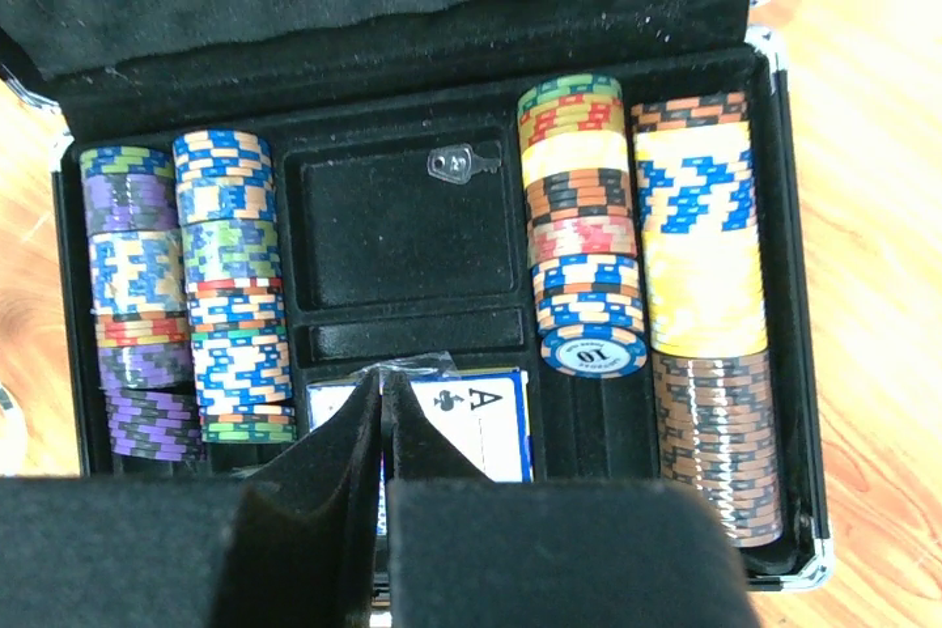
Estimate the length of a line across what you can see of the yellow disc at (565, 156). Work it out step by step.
Actual size ≈ 3.8 cm
Edge pixels: (522, 163), (627, 148)
Apparent size = sqrt((627 - 522)^2 + (163 - 148)^2) = 106 px
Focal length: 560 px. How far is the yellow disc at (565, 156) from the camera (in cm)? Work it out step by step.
Distance from the camera = focal length * actual size / apparent size = 560 * 3.8 / 106 = 20.1 cm
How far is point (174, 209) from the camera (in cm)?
24.0
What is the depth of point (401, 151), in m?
0.248
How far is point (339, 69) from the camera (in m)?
0.220
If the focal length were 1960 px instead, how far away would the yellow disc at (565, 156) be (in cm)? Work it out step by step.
Distance from the camera = focal length * actual size / apparent size = 1960 * 3.8 / 106 = 70.3 cm
